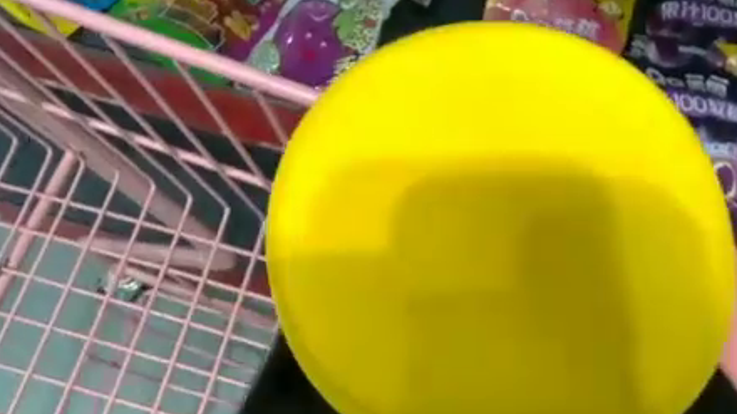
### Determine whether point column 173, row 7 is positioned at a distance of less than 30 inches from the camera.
yes

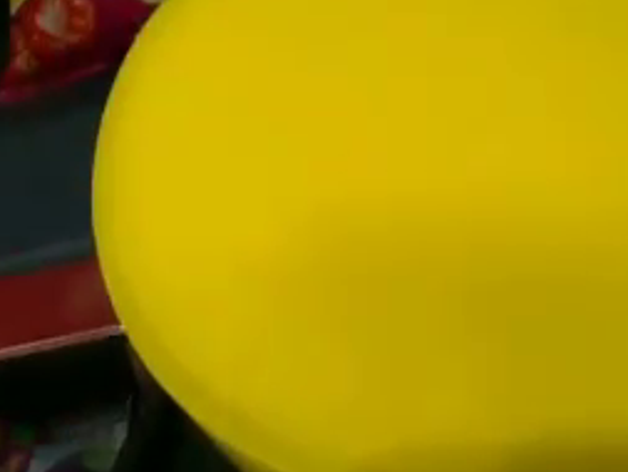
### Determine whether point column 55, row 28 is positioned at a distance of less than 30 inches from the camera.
yes

